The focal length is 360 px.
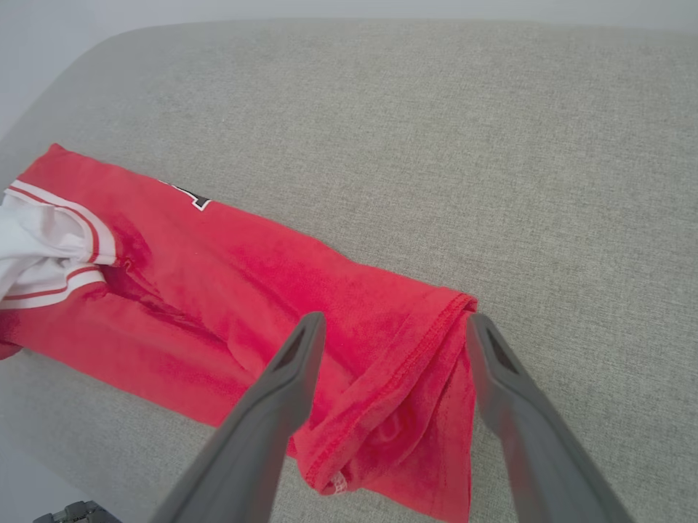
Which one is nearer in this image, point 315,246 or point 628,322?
point 628,322

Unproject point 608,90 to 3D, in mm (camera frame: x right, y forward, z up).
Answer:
(192, 245, 128)

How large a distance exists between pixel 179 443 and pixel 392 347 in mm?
159

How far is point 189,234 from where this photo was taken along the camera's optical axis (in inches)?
10.59

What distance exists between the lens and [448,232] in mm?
225

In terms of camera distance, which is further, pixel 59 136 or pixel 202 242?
pixel 59 136

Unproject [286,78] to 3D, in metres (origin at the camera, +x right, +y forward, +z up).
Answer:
(-0.059, 0.350, 0.174)

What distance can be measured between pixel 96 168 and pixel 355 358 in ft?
0.96

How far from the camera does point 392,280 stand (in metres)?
0.21

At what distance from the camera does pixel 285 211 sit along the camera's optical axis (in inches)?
10.69

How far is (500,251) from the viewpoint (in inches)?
8.31

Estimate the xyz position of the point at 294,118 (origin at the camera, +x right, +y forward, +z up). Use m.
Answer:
(-0.045, 0.315, 0.122)

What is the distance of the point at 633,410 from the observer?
6.38 inches

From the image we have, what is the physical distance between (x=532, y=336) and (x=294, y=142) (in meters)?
0.23

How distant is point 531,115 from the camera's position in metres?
0.25

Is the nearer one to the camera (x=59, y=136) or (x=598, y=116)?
(x=598, y=116)

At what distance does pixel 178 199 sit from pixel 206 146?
68mm

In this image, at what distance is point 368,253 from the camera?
0.24 metres

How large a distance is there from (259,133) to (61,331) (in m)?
0.21

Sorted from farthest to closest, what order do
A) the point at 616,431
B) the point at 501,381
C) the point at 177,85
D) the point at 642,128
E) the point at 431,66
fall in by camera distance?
the point at 177,85 → the point at 431,66 → the point at 642,128 → the point at 616,431 → the point at 501,381

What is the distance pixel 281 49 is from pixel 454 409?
0.39 meters

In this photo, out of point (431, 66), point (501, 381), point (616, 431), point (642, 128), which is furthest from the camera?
point (431, 66)

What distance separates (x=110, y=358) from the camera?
0.26 meters
